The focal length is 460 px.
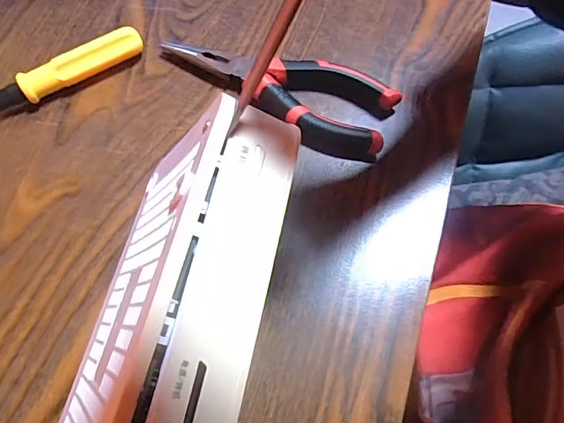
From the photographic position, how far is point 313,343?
0.251m

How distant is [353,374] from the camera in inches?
9.68

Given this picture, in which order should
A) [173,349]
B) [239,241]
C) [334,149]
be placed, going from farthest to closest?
[334,149] → [239,241] → [173,349]

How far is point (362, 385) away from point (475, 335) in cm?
19.6

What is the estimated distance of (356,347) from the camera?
250mm

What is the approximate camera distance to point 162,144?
28.8cm

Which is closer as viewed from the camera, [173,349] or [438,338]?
[173,349]

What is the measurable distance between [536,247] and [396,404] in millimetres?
239

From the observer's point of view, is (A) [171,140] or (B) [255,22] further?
(B) [255,22]

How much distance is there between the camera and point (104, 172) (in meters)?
0.282

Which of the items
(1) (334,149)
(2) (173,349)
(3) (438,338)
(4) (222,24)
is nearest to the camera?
(2) (173,349)

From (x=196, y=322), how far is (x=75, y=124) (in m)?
0.204

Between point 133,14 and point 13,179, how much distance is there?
143mm

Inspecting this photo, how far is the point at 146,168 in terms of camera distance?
0.282 metres

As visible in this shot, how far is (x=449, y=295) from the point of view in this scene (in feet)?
1.326

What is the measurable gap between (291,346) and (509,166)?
1.547 feet

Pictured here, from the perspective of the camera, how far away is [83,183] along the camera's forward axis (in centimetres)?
27.9

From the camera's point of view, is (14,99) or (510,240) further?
(510,240)

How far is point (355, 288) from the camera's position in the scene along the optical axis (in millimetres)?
260

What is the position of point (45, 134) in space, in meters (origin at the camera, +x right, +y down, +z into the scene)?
(-0.153, -0.050, 0.290)

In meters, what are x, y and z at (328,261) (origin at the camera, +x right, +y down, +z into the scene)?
(0.027, 0.029, 0.267)

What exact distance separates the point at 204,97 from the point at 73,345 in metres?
0.168

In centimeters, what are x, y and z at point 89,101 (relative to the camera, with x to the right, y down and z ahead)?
(-12.8, -7.4, 29.9)
